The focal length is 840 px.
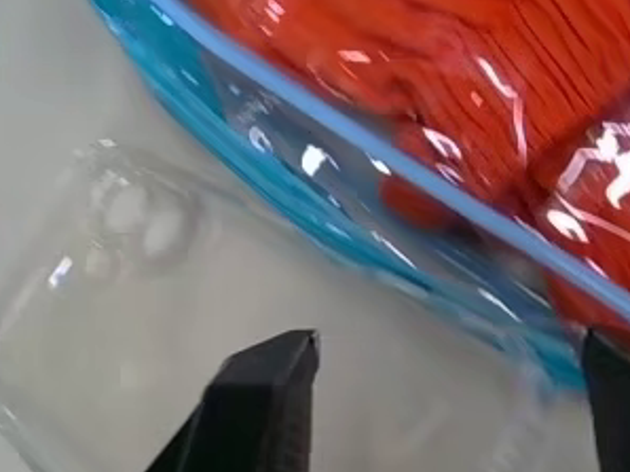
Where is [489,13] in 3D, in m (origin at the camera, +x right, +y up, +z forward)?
(0.033, 0.041, 0.156)

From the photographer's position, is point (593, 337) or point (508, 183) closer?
point (593, 337)

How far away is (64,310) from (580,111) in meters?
0.150

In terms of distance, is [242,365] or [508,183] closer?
[242,365]

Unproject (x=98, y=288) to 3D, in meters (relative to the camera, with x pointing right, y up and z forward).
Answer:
(-0.058, -0.014, 0.229)

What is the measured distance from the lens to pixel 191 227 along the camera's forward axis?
0.223m

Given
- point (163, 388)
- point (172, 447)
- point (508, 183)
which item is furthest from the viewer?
point (163, 388)

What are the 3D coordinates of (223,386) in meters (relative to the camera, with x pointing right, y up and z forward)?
(-0.009, -0.014, 0.079)

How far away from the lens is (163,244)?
0.225 meters

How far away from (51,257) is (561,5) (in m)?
0.158

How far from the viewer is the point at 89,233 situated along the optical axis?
0.239m

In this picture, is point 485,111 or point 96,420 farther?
point 96,420

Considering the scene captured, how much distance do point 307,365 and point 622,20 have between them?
89 millimetres

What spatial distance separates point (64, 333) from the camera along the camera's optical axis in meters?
0.228

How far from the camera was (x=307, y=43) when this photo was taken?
0.176 metres

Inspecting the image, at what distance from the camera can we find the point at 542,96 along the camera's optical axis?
14.7cm

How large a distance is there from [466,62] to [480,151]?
0.058 feet

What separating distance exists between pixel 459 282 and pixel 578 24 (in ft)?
0.168

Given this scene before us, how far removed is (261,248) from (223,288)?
0.045 feet

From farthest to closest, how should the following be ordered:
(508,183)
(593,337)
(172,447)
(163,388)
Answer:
(163,388) → (508,183) → (593,337) → (172,447)

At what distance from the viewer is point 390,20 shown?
0.167 metres

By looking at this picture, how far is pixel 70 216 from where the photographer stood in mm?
245

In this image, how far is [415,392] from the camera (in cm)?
17.3
